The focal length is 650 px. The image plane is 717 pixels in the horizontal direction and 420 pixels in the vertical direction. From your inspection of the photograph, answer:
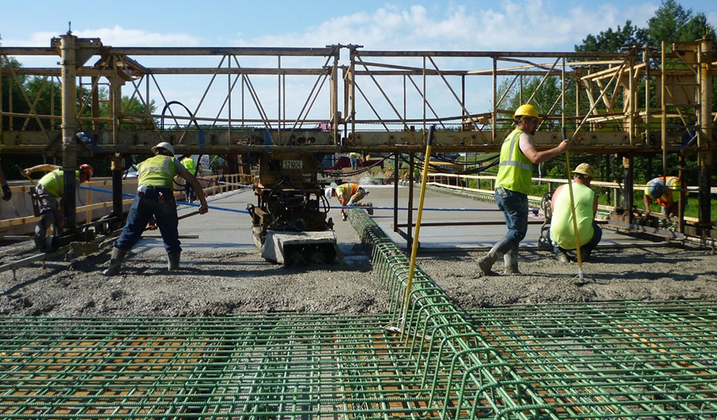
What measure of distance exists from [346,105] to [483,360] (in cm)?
546

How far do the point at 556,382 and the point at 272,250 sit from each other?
4.62 m

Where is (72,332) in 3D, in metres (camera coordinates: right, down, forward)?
(-2.14, 0.92, 4.84)

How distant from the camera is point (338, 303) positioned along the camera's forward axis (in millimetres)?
5643

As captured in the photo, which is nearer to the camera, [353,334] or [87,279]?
[353,334]

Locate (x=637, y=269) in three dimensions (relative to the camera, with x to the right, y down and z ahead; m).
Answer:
(3.08, 0.65, 7.23)

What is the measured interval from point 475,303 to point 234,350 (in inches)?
87.3

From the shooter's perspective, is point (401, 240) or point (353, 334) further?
point (401, 240)

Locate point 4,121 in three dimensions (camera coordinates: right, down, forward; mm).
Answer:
(-15293, -3831, 27826)

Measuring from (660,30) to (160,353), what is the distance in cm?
6180

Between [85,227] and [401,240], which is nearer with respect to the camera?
[85,227]

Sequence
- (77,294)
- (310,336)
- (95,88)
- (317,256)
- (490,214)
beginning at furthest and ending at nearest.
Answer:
(490,214), (95,88), (317,256), (77,294), (310,336)

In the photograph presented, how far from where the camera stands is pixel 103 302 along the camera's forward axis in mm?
5626

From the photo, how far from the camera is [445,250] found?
29.2 feet

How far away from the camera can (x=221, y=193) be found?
2568cm

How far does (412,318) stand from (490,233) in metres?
7.13

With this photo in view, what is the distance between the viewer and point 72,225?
7.99 m

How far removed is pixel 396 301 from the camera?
5.40m

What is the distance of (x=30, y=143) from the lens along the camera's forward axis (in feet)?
28.0

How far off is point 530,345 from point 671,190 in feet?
21.1

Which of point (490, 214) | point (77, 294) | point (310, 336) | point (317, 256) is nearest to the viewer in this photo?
point (310, 336)

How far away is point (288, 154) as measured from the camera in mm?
8623

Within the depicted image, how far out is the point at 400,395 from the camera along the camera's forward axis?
359 cm
